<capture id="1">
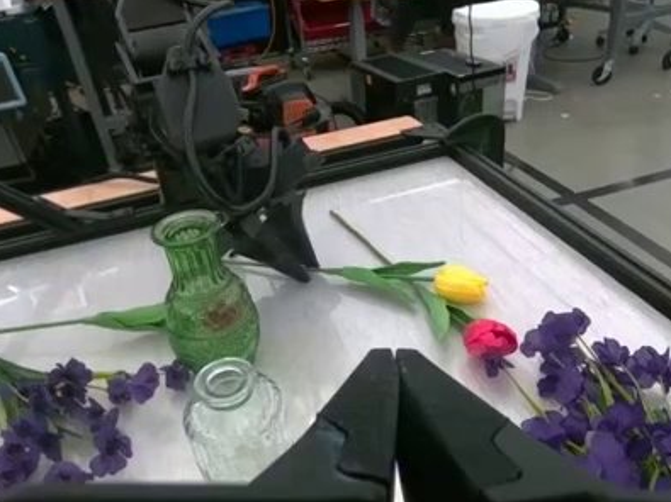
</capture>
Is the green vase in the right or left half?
left
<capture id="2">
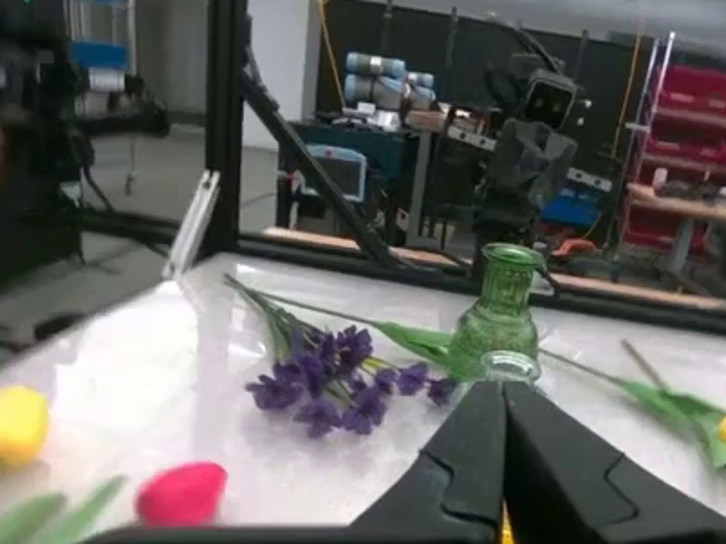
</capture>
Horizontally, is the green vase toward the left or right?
right
